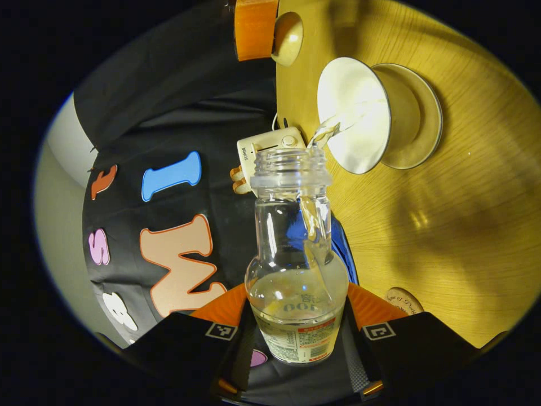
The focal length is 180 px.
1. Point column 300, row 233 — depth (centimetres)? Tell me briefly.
Its depth is about 8.7 cm.
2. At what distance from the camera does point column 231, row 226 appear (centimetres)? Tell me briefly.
Its depth is about 51.8 cm.
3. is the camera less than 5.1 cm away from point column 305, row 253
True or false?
false
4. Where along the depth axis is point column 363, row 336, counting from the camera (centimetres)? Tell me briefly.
Close to 5.3 cm.
